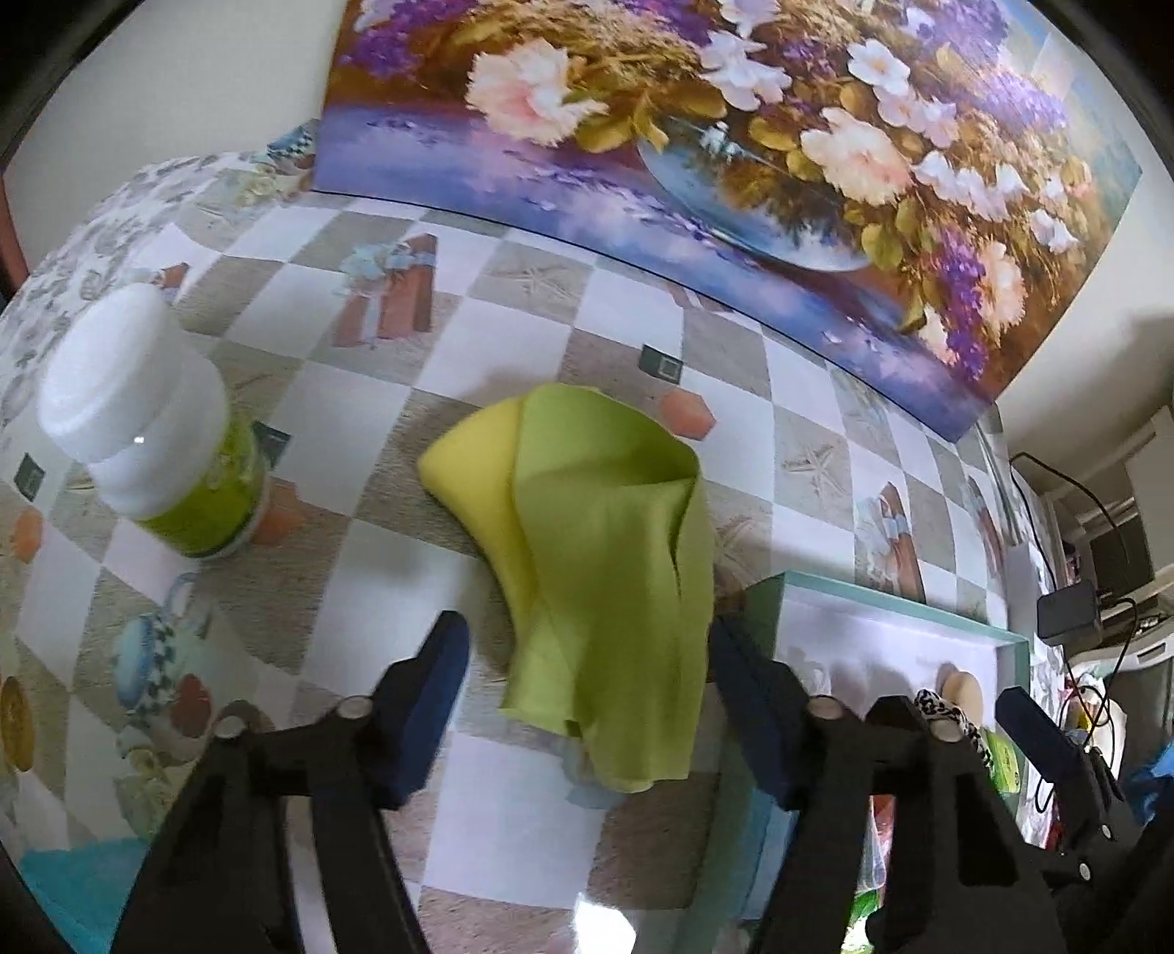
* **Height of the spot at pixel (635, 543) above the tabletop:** 0.055 m.
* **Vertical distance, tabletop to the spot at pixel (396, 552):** 0.000 m.
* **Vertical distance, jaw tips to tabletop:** 0.040 m.
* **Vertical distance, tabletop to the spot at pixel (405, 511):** 0.000 m.
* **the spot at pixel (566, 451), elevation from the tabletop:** 0.036 m.
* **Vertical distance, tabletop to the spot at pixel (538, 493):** 0.037 m.
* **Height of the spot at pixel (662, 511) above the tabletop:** 0.058 m.
